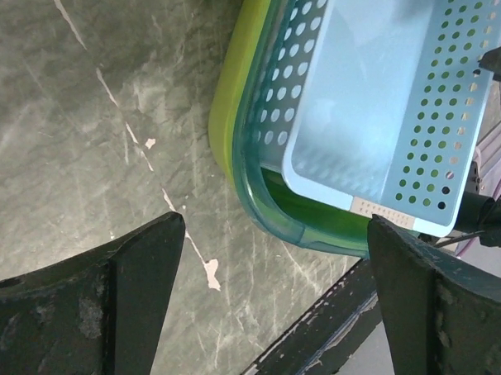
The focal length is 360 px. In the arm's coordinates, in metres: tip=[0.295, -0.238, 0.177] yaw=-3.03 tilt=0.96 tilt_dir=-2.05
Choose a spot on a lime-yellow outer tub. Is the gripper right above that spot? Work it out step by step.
Lime-yellow outer tub: pixel (310, 224)
Spot straight below the gripper: (148, 177)
Error right in the image ≈ 0.083 m
Error up in the image ≈ -0.029 m
Image right, in the arm's axes = (cos(yaw), sin(yaw)) = (cos(-3.03), sin(-3.03)) = (-0.994, -0.111)
Image up, in the arm's axes = (-sin(yaw), cos(yaw)) = (0.111, -0.994)
Move = error right × image right + error up × image up = 0.083 × (-0.994, -0.111) + (-0.029) × (0.111, -0.994) = (-0.086, 0.020) m
New position = tip + move = (0.295, -0.238) + (-0.086, 0.020) = (0.209, -0.218) m
Length of the move = √((-0.086)² + 0.020²) = 0.088 m
Lined up (within 0.02 m)? 0.088 ≥ 0.02, so no
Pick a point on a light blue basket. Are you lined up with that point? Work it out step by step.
Light blue basket: pixel (375, 93)
Spot straight below the gripper: (148, 177)
Error right in the image ≈ 0.214 m
Error up in the image ≈ 0.075 m
Image right, in the arm's axes = (cos(yaw), sin(yaw)) = (cos(-3.03), sin(-3.03)) = (-0.994, -0.111)
Image up, in the arm's axes = (-sin(yaw), cos(yaw)) = (0.111, -0.994)
Move = error right × image right + error up × image up = 0.214 × (-0.994, -0.111) + 0.075 × (0.111, -0.994) = (-0.204, -0.098) m
New position = tip + move = (0.295, -0.238) + (-0.204, -0.098) = (0.091, -0.336) m
Length of the move = √((-0.204)² + (-0.098)²) = 0.226 m
Lined up (within 0.02 m)? 0.226 ≥ 0.02, so no
